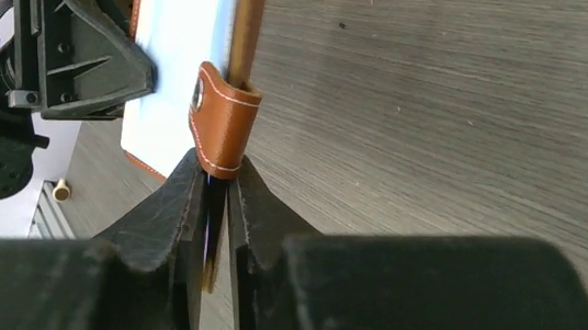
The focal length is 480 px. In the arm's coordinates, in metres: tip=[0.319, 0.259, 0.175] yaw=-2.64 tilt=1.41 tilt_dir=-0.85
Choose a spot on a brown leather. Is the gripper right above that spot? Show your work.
Brown leather: pixel (225, 105)
Spot straight below the gripper: (470, 219)
Offset right in the image ≈ 0.032 m (as if seen from straight overhead; perspective puts the point's pixel left of the landing spot)
Offset up in the image ≈ 0.002 m
Image right, in the arm's axes = (cos(yaw), sin(yaw)) = (cos(-2.64), sin(-2.64)) = (-0.877, -0.481)
Image up, in the arm's axes = (-sin(yaw), cos(yaw)) = (0.481, -0.877)
Move = offset right · image right + offset up · image up = 0.032 · (-0.877, -0.481) + 0.002 · (0.481, -0.877) = (-0.027, -0.017) m
Goal = tip + move = (0.319, 0.259) + (-0.027, -0.017) = (0.292, 0.242) m
Distance to move = √((-0.027)² + (-0.017)²) = 0.032 m
Lined up (within 0.02 m)? 0.032 ≥ 0.02, so no
